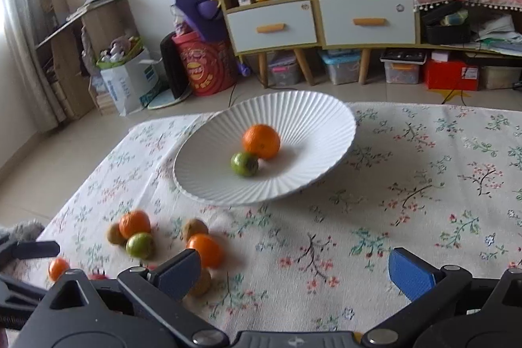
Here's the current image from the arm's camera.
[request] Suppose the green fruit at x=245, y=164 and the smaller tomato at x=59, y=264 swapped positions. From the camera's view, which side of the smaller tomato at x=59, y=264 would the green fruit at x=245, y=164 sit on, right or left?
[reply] left
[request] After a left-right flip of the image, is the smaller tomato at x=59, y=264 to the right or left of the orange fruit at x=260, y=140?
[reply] right
